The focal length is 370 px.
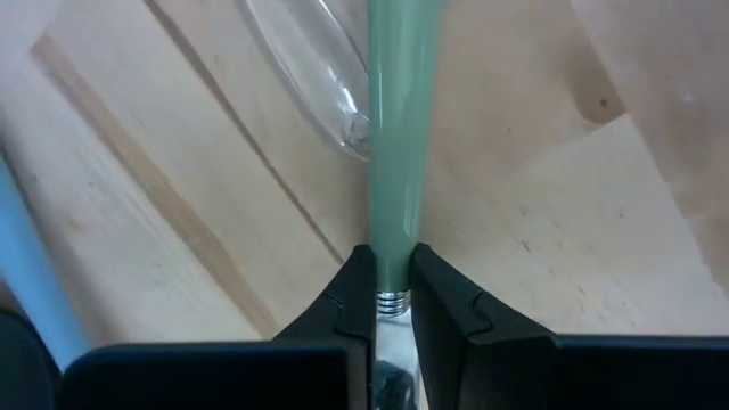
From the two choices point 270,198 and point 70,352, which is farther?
point 70,352

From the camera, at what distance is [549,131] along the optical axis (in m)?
0.078

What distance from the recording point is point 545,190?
0.082m

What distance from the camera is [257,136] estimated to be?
89 millimetres

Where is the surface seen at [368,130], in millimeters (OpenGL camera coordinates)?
(1, 15, -79)

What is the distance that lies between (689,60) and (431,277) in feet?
0.213

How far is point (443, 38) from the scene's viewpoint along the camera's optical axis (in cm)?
7.4

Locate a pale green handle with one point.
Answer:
(398, 125)

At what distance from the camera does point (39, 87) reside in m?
0.094

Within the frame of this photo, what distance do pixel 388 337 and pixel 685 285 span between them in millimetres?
70

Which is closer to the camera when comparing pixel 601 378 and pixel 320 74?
pixel 601 378

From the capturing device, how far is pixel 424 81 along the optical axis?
73 millimetres

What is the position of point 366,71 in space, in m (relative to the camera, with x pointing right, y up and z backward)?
(0.001, 0.027, -0.075)

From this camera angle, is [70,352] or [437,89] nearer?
[437,89]

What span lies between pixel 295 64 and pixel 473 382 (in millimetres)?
71

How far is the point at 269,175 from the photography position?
0.092 metres

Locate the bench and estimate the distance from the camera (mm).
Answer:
[547, 216], 85 mm

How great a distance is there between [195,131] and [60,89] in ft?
0.121

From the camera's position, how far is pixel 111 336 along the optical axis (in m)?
0.118
